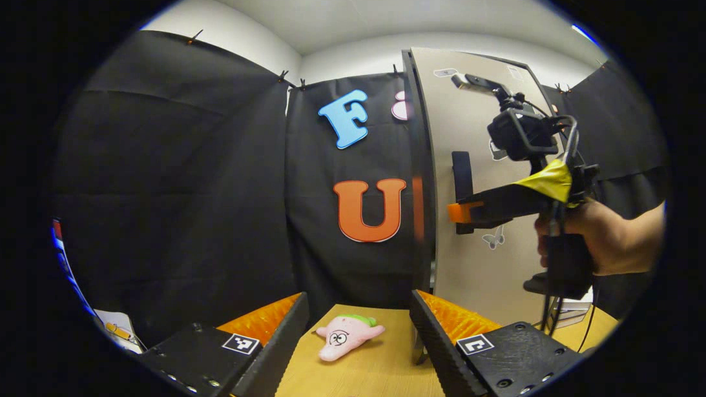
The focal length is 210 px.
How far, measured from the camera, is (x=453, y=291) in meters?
0.308

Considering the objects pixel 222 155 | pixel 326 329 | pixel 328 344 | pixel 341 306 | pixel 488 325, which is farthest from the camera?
pixel 341 306

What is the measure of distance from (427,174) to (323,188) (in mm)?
601

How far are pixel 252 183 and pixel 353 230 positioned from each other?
464 millimetres

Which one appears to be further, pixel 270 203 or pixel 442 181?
pixel 270 203

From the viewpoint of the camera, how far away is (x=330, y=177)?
0.877 m

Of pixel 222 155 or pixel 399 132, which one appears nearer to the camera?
pixel 222 155

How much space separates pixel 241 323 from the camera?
0.083 m

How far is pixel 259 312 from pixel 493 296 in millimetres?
397

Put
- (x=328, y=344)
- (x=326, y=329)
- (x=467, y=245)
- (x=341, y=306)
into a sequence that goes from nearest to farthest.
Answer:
(x=467, y=245)
(x=328, y=344)
(x=326, y=329)
(x=341, y=306)

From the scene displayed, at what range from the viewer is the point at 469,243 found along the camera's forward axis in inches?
12.18

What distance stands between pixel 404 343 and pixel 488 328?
575 mm

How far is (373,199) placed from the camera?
2.661 feet

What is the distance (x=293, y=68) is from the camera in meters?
1.478

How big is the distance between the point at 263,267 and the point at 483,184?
82.1cm

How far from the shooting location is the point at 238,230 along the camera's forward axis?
689 millimetres

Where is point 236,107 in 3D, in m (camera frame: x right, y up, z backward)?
(-0.480, 0.423, -0.671)

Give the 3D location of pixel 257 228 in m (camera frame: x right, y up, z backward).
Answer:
(-0.383, -0.131, -0.756)

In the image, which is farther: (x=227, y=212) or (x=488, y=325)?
(x=227, y=212)

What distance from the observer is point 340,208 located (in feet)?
2.763

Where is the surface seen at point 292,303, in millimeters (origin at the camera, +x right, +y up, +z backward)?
(-42, -79, -118)

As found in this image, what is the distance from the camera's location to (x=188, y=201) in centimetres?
55.4

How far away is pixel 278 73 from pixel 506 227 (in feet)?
3.912
